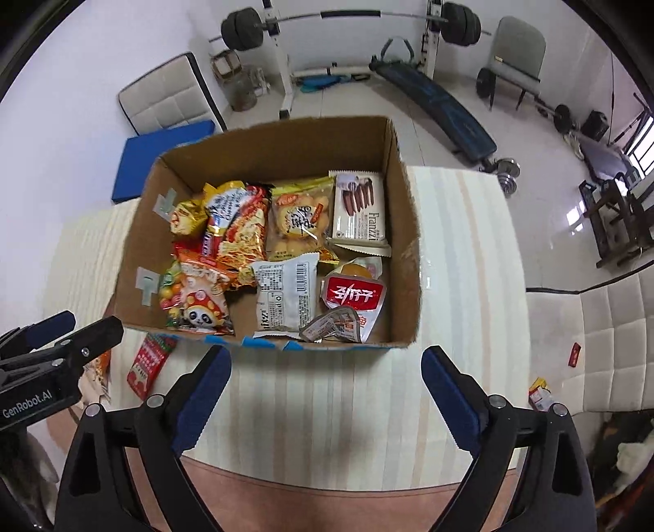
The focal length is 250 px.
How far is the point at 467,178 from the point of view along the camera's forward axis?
318 mm

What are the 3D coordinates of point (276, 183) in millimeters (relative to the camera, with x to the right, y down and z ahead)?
(-68, -130, 330)

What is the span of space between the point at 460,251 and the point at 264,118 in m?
1.708

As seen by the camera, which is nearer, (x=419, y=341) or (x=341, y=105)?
(x=419, y=341)

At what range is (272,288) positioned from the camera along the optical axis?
0.871 ft

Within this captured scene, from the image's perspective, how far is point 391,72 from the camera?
118.4 centimetres

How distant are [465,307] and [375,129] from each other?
8.95 inches

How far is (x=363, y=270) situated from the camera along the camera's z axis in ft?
0.891

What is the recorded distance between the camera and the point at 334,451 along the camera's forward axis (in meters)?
0.237

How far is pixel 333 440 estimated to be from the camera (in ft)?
0.792

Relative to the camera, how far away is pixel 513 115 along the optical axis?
49.81 inches

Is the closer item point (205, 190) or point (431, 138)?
point (205, 190)

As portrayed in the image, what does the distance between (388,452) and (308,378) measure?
12.7 centimetres

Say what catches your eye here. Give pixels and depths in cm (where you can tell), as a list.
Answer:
- red sachet (354, 297): 26.3 cm
- open cardboard box (135, 254)
- red-green packet (149, 364): 28.4 cm
- small red packet (575, 354)
- weight bench (437, 107): 110.6 cm

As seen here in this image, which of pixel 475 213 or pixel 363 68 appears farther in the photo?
pixel 363 68

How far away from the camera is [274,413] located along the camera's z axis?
0.257 meters

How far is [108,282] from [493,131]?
203.4cm

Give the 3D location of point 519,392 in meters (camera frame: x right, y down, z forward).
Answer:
(0.242, 0.142, 0.223)
